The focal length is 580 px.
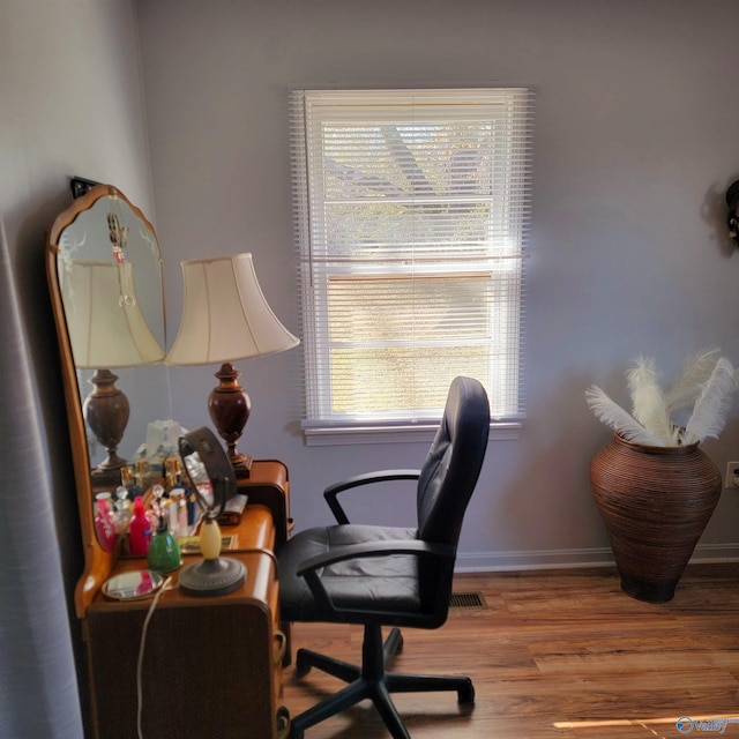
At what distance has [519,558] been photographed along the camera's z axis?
2.61 meters

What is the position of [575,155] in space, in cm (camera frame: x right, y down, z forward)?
(83, -86, 234)

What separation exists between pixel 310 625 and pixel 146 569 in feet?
3.31

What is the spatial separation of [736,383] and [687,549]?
67 centimetres

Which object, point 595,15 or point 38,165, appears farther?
point 595,15

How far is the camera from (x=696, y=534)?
2270 millimetres

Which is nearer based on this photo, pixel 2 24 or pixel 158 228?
pixel 2 24

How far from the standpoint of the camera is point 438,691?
182 centimetres

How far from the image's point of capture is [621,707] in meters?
1.80

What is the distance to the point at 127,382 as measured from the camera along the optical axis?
1.63 metres

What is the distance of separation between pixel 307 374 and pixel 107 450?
1.02 m

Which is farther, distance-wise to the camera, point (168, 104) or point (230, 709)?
point (168, 104)

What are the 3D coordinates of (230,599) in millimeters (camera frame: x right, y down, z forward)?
(-296, 491, 1238)

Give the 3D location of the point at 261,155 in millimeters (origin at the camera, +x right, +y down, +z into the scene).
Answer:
(-420, -834, 2262)

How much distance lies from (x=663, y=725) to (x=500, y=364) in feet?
4.39

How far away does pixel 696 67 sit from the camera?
231 centimetres

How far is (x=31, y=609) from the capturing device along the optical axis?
1.02m

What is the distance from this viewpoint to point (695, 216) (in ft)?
7.88

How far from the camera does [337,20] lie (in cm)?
219

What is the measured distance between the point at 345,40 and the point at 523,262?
1.10 meters

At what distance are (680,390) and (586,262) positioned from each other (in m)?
0.64
